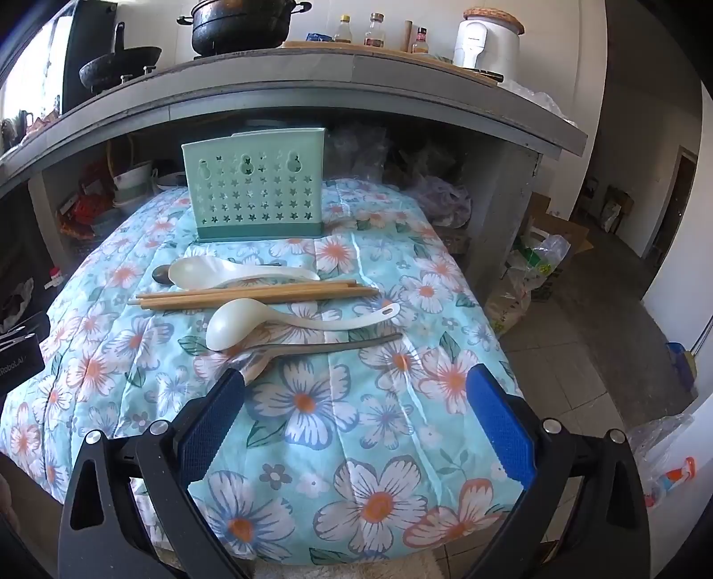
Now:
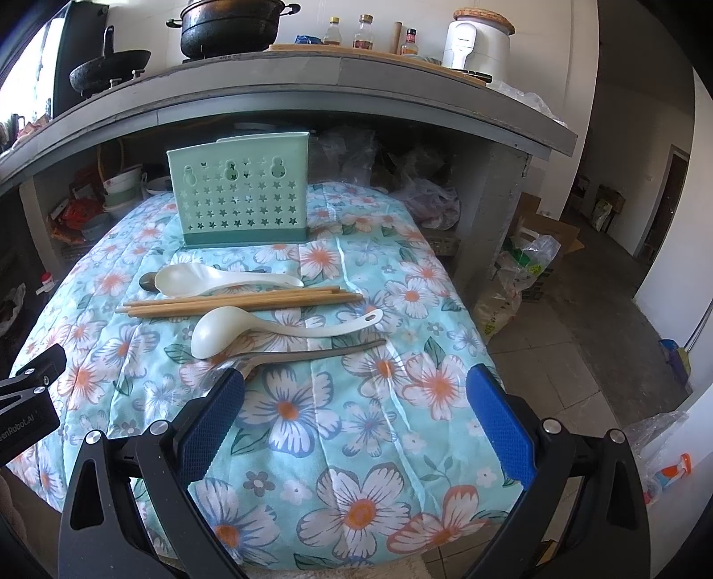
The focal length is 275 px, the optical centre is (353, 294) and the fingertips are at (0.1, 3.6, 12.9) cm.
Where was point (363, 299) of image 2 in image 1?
[379, 293]
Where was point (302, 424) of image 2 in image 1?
[319, 416]
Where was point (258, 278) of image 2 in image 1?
[273, 271]
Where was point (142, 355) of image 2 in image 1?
[155, 346]
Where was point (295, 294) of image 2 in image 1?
[312, 287]
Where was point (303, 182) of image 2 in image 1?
[319, 177]
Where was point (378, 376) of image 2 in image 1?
[394, 369]
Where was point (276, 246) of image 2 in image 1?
[291, 240]
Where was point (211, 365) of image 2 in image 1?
[227, 357]
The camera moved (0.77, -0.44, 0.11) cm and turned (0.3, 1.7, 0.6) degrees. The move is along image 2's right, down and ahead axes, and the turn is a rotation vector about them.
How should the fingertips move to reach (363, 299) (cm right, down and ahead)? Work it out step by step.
In image 1: (379, 293)
Lens distortion: small
Without the rotation = (379, 293) rotated by (-0.3, -1.7, -0.6) degrees = (371, 294)
Disparity in x = 371 - 363 = 8 px, too small to triangulate
Estimated depth ≈ 28.2 cm
Right of the camera = (x - centre x) * depth / focal length = (363 - 353) * 28.2 / 275 = 1.0 cm
Down from the camera = (y - centre y) * depth / focal length = (299 - 294) * 28.2 / 275 = 0.5 cm
Offset = (right, down, depth) - fingertips = (1.0, 0.5, 28.2) - (0.1, 3.6, 12.9) = (0.9, -3.1, 15.3) cm
Between the fingers? no
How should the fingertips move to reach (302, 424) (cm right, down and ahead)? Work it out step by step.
In image 1: (319, 416)
Lens distortion: too large to triangulate
Estimated depth ≈ 17.0 cm
Right of the camera ≈ -3.5 cm
Down from the camera ≈ 8.9 cm
Offset = (right, down, depth) - fingertips = (-3.5, 8.9, 17.0) - (0.1, 3.6, 12.9) = (-3.6, 5.3, 4.1) cm
Between the fingers? no
